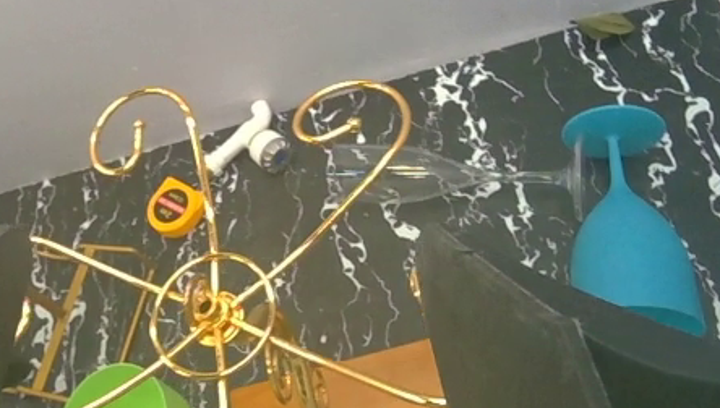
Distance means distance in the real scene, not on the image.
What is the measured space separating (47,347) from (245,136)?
0.30 m

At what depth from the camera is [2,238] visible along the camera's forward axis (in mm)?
126

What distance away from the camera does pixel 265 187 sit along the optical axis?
71.6cm

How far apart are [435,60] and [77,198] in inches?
16.76

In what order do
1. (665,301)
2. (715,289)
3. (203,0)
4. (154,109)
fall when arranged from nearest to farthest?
1. (665,301)
2. (715,289)
3. (203,0)
4. (154,109)

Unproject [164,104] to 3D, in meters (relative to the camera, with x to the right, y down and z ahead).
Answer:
(-0.209, -0.106, 0.727)

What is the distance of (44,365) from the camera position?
0.67 meters

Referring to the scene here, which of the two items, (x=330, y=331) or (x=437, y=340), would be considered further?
(x=330, y=331)

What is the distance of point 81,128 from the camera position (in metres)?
0.74

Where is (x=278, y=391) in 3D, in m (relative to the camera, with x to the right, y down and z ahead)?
(-0.068, 0.151, 0.579)

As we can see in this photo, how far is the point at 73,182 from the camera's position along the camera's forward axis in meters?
0.78

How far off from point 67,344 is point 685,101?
616 mm

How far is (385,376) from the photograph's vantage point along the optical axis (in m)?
0.58

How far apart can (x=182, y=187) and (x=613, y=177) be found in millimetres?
400

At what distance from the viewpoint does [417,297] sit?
2.055 feet

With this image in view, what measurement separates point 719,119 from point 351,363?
0.37m

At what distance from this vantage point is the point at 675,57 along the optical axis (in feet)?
2.22

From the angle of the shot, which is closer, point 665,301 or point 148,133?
point 665,301

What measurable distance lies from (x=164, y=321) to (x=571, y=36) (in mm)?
481

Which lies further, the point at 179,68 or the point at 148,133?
the point at 148,133

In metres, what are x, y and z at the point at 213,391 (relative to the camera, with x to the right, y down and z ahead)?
(-0.132, 0.167, 0.627)

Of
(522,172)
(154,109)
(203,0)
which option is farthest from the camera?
(154,109)

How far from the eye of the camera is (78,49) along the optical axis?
2.093 ft
